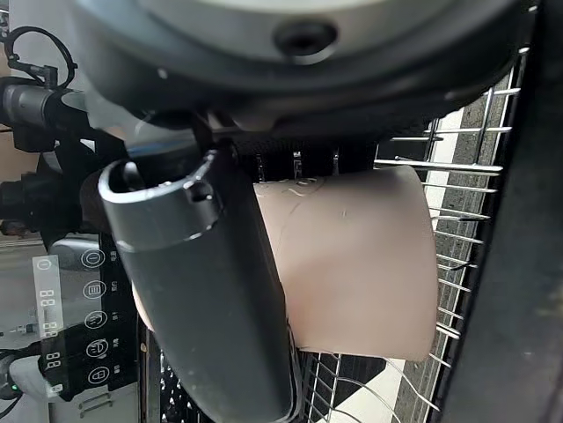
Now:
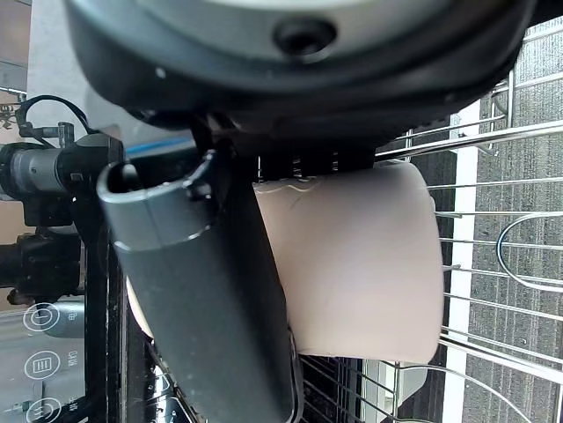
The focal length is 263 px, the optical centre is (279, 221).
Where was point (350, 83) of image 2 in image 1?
on the gripper
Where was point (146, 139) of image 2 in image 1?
moved
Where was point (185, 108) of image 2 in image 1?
on the gripper
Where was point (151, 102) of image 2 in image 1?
on the gripper
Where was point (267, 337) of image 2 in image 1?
on the gripper
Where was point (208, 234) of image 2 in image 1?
on the gripper
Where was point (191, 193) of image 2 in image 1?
on the gripper
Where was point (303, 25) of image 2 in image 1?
on the gripper
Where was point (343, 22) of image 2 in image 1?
on the gripper
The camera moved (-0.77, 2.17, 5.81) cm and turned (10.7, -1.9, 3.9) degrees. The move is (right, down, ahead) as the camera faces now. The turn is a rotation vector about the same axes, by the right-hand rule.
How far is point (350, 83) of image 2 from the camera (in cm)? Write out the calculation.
In image 1: it moves with the camera, so can't triangulate
Depth ~ 4.8 cm
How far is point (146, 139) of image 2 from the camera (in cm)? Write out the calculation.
In image 1: it moved, so can't triangulate
Depth ~ 5.6 cm
